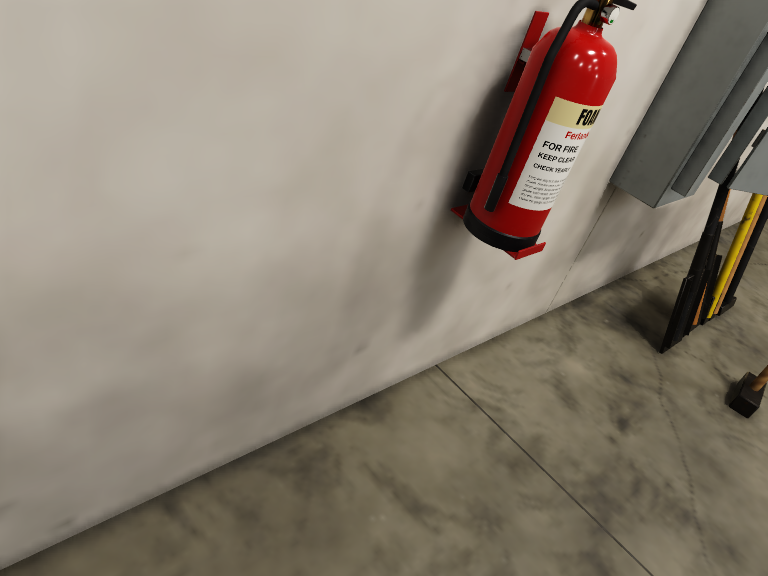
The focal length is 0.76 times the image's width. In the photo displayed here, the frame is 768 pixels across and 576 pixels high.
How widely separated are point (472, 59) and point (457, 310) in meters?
0.71

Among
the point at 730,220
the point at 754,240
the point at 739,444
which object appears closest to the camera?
the point at 739,444

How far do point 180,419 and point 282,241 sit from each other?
1.251 ft

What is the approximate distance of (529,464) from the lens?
1453mm

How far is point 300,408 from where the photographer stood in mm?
1298

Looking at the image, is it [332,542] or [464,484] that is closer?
[332,542]

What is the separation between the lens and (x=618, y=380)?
5.957 ft

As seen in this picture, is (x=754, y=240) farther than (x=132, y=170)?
Yes

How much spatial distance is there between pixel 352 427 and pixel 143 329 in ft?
2.19

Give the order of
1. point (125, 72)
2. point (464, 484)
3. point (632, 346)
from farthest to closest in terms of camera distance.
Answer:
point (632, 346), point (464, 484), point (125, 72)

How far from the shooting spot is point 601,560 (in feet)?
4.23

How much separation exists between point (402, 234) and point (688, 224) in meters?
1.90

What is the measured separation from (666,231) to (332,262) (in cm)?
182.2

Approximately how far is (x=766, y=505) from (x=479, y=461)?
2.661 feet

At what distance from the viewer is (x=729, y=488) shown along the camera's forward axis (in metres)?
1.57

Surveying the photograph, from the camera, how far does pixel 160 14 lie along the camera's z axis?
1.977ft

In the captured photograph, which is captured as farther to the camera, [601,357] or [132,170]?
[601,357]

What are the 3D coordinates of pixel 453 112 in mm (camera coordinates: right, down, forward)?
(120, -302, 1013)

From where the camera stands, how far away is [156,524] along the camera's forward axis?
3.598 feet

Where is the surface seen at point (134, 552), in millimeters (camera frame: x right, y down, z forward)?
(-445, 472, 1048)

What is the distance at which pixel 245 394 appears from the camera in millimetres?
1125

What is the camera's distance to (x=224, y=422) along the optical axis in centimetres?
113.6

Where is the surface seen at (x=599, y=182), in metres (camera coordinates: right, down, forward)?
(0.593, -0.291, 1.618)
